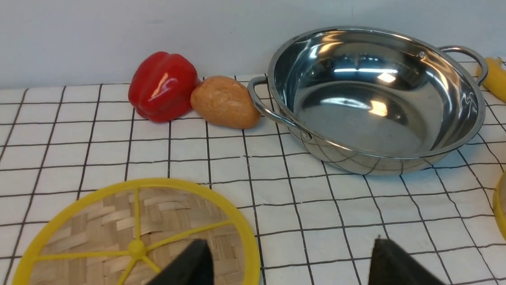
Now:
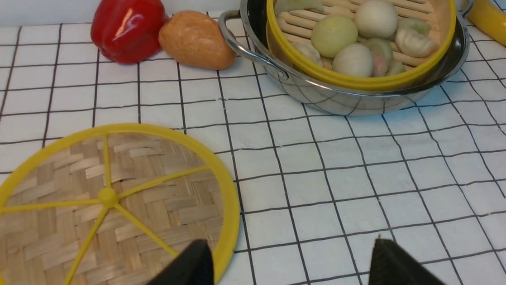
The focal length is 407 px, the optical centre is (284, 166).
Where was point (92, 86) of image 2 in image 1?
[126, 142]
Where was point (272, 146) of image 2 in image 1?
[292, 202]
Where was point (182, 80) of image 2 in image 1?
[210, 138]
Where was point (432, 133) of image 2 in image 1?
[449, 194]
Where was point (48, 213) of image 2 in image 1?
[79, 262]
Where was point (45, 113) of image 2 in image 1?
[81, 166]
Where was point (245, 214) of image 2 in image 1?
[265, 269]
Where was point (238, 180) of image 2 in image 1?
[259, 235]
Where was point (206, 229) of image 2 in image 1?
[227, 284]
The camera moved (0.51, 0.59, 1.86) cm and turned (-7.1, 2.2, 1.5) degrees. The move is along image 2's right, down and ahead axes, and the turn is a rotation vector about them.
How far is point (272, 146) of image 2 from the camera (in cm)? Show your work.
Match in image 1: (292, 202)
Lens distortion: small
Without the rotation = (292, 202) rotated by (7.1, -2.2, -1.5) degrees = (277, 151)
Parallax in x = 277 - 272 = 5 px, too small to triangulate
Estimated depth ~ 44.9 cm
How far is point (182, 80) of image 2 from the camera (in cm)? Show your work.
Match in image 1: (210, 138)
Lens distortion: small
Without the rotation = (210, 138) rotated by (7.1, -2.2, -1.5) degrees = (191, 88)
Parallax in x = 191 - 182 = 9 px, too small to triangulate
Estimated depth ~ 49.4 cm
